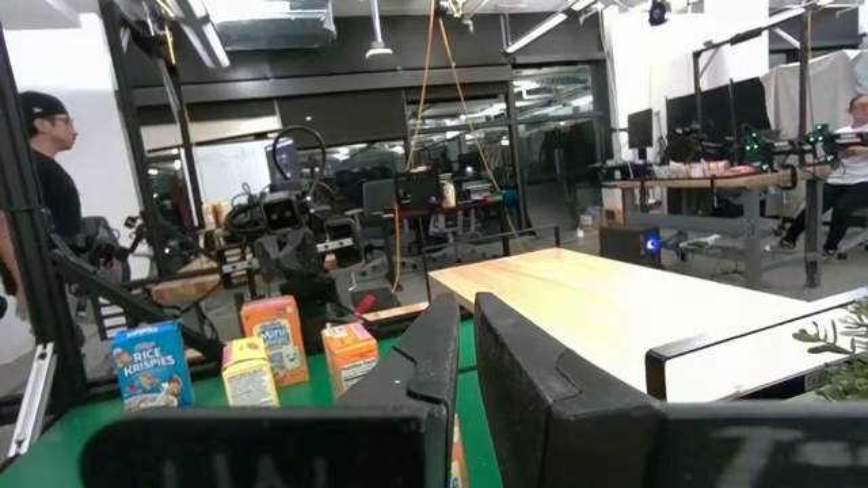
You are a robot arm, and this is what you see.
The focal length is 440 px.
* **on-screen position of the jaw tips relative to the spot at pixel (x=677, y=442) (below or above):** above
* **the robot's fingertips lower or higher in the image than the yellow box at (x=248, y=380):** higher
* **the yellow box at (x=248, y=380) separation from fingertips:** 362 millimetres
